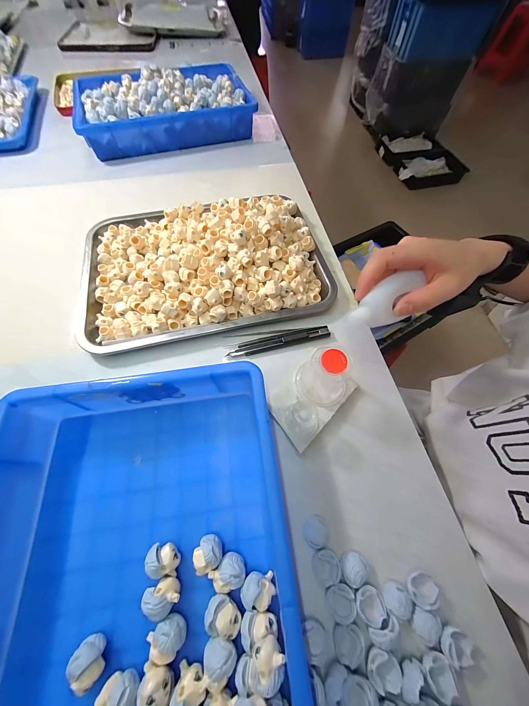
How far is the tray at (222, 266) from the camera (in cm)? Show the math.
Endpoints: (76, 322), (331, 273)
Real span ≈ 37.9 cm
Span in pixels = √((331 - 76)² + (322 - 273)²) = 260 px
Focal length ≈ 240 px
Distance = focal length × real span / span in pixels = 240 × 37.9 / 260 = 35.0 cm
